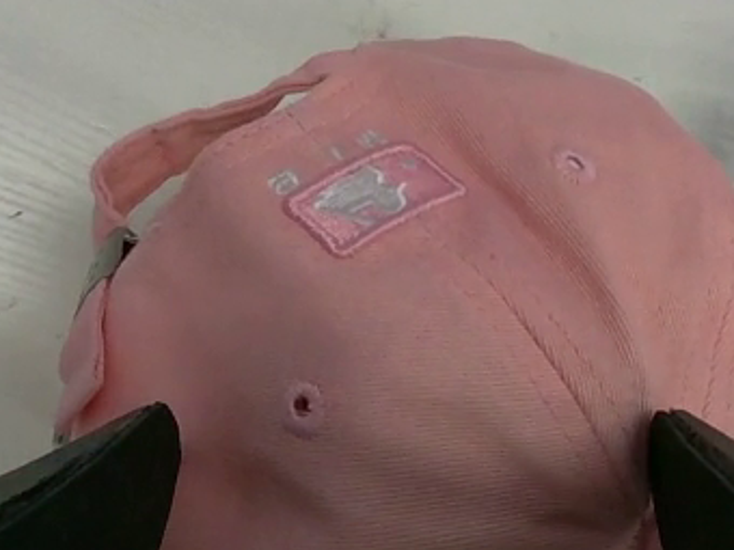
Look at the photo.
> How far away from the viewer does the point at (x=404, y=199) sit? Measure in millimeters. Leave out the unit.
152
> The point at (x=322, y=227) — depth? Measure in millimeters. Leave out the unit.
151
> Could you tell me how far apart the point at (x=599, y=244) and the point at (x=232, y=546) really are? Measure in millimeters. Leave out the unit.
81
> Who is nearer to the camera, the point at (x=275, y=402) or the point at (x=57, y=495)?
point at (x=57, y=495)
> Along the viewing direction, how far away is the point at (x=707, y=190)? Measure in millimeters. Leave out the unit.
164
